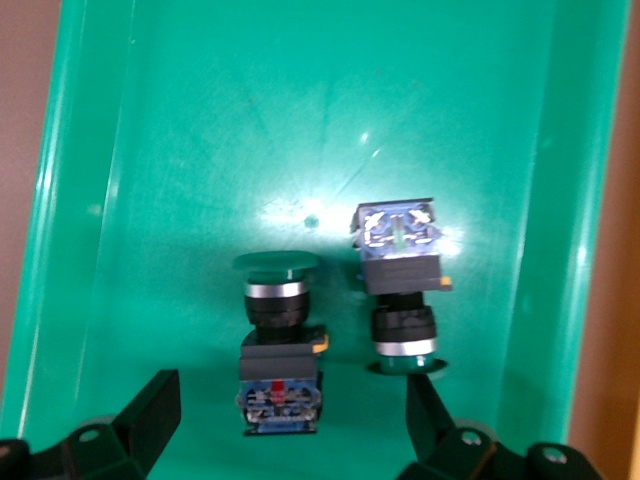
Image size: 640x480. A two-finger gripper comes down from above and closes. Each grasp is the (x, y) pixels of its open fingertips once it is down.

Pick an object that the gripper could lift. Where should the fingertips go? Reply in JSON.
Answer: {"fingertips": [[339, 291], [462, 270]]}

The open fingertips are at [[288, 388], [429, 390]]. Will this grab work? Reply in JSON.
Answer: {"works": false, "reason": "finger_hits_object"}

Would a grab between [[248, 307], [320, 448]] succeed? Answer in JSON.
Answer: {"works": false, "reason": "finger_hits_object"}

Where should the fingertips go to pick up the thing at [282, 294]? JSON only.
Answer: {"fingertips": [[226, 339], [350, 327]]}

